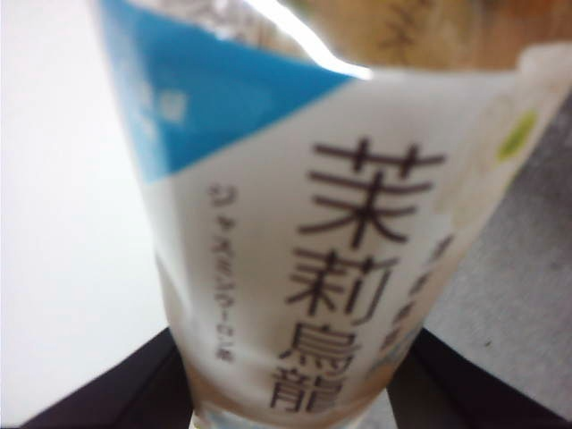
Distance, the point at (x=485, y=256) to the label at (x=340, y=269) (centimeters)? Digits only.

25.6

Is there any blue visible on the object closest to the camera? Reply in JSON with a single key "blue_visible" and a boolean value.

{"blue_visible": true}

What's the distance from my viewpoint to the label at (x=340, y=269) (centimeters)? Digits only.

4.6

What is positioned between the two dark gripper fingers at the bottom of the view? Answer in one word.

Bottle

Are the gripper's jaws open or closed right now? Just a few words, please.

Open, around the bottle

